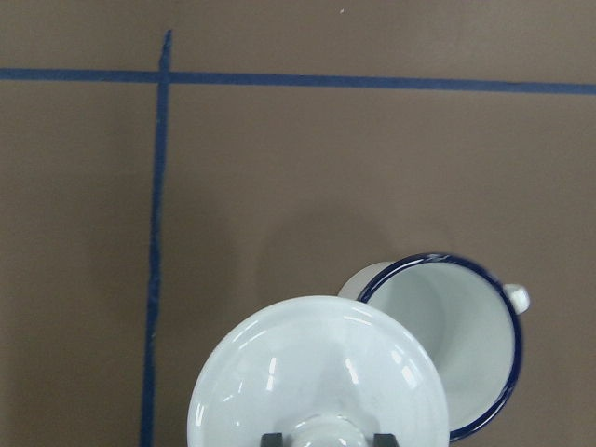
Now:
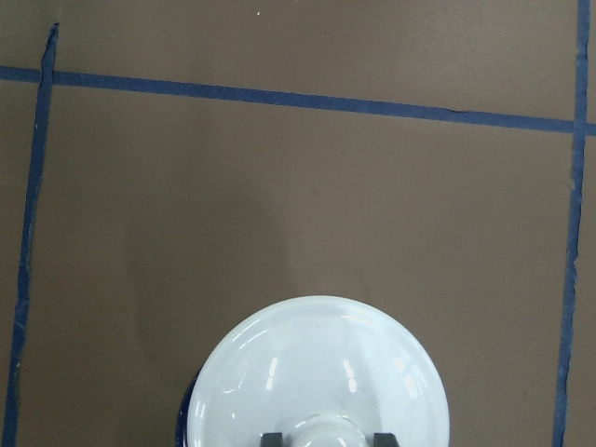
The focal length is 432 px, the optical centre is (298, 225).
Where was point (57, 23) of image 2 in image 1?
[170, 30]
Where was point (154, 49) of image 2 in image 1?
[254, 48]
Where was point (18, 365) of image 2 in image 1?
[153, 335]
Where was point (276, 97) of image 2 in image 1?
[362, 82]
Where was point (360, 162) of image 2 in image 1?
[439, 132]
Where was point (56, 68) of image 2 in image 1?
[172, 69]
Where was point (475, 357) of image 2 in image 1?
[555, 292]
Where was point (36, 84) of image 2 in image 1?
[156, 84]
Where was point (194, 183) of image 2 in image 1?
[299, 160]
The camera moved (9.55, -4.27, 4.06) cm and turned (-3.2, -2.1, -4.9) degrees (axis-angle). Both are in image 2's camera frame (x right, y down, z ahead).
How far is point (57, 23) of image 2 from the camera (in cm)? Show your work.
Match in image 1: (170, 30)
Lens distortion: small
Corrected for the turn = (170, 30) rotated by (3.2, 2.1, 4.9) degrees = (202, -8)
Parallax in x = 202 - 57 = 145 px
Pixels from centre = 202 - 298 = -96 px
Depth = (focal length * move right - pixels from centre * move ahead) / parallax = (432 * 9.55 - (-96) * 4.06) / 145 = (4125.6 - (-389.76)) / 145 = 4515.36 / 145 = 31.1 cm
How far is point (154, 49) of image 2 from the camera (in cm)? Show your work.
Match in image 1: (254, 48)
Lens distortion: small
Corrected for the turn = (254, 48) rotated by (3.2, 2.1, 4.9) degrees = (286, 17)
Parallax in x = 286 - 154 = 132 px
Pixels from centre = 286 - 298 = -12 px
Depth = (focal length * move right - pixels from centre * move ahead) / parallax = (432 * 9.55 - (-12) * 4.06) / 132 = (4125.6 - (-48.72)) / 132 = 4174.32 / 132 = 31.6 cm
